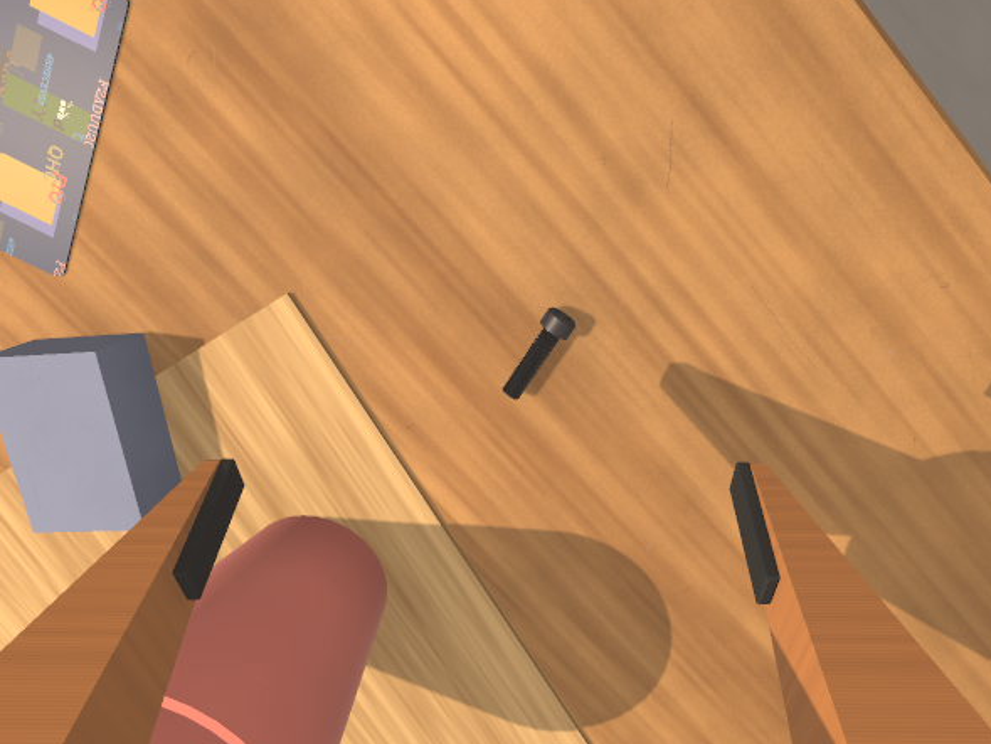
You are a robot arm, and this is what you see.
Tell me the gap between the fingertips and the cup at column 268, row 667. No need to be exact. The fingertips are 8 cm from the cup at column 268, row 667.
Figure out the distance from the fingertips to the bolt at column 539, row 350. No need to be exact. roughly 8 cm
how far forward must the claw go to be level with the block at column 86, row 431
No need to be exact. Approx. 6 cm.
